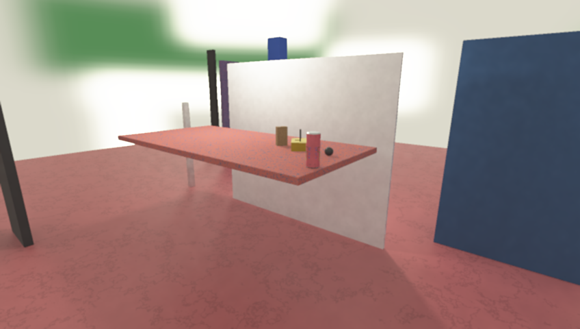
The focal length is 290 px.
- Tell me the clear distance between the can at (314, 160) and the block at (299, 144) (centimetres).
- about 25.7 cm
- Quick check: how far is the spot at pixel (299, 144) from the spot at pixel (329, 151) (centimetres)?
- about 17.0 cm
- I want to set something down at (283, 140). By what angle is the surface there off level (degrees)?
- about 90°
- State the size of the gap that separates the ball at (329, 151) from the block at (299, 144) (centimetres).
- about 9.4 cm
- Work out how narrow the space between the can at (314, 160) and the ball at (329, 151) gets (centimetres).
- about 16.8 cm
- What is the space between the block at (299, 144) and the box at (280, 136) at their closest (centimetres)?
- about 2.3 cm
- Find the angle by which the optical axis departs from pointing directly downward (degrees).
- about 75°
